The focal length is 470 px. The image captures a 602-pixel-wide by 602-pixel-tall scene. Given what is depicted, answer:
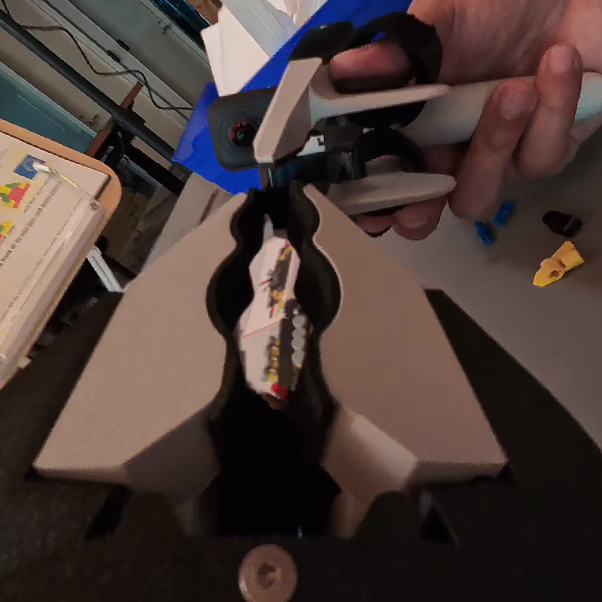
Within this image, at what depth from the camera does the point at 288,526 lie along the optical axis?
208 millimetres

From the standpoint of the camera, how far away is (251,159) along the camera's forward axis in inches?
10.87

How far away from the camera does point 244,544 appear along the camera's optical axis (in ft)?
0.183

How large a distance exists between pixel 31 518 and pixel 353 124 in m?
0.164

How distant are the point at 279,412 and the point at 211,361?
0.176 meters

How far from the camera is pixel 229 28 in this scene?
569 millimetres

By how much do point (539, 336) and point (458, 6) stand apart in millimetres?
142

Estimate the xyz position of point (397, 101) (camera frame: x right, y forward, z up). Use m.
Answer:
(0.032, 0.151, 0.067)

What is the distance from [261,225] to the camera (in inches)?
5.14

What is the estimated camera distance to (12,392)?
0.074 m

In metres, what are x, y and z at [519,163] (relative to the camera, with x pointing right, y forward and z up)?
(0.093, 0.200, 0.060)

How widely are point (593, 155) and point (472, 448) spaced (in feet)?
0.733

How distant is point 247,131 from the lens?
10.60 inches

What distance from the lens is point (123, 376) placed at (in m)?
0.078

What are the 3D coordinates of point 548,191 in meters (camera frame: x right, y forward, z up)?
(0.126, 0.243, 0.058)

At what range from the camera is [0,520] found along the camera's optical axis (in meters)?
0.060
